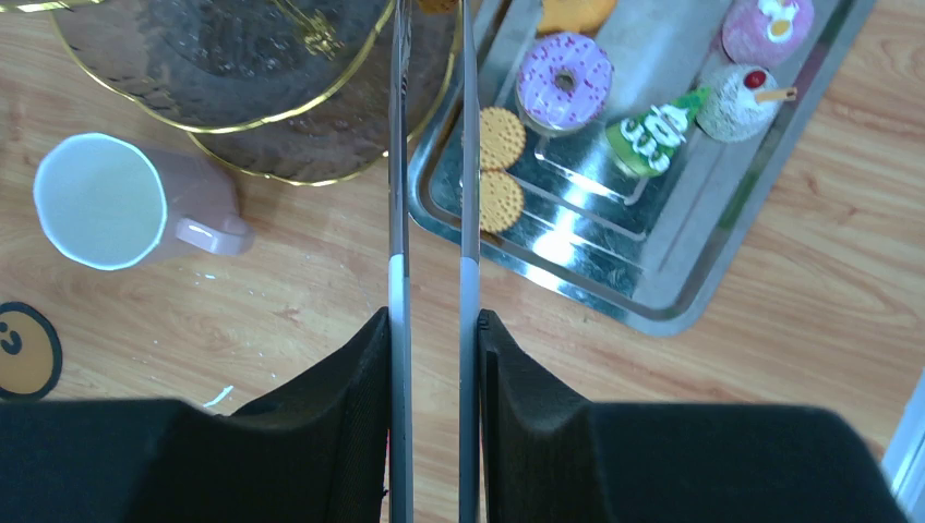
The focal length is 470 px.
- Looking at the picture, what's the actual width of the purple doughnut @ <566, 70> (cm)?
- Around 6.5 cm
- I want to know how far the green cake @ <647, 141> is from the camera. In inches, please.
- Around 12.9 in
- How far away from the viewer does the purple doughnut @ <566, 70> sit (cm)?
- Around 33.4 cm
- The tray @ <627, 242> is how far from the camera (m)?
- Around 0.376 m
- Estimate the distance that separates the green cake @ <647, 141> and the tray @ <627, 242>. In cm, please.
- Around 8.5 cm
